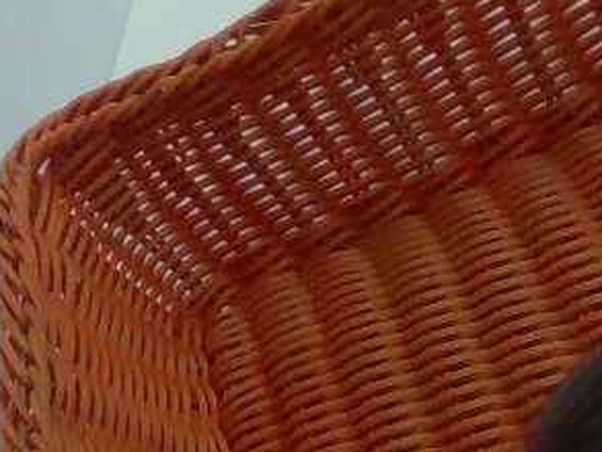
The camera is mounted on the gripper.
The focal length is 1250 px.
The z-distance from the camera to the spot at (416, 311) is 0.432 meters.
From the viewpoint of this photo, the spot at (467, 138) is 0.451 meters away.
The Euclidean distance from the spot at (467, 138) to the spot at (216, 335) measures 0.117 meters.
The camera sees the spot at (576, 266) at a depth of 0.412 meters.
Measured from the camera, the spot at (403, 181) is 0.458 meters away.
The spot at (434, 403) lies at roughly 0.406 meters from the camera.
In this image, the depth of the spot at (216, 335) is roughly 0.467 meters.
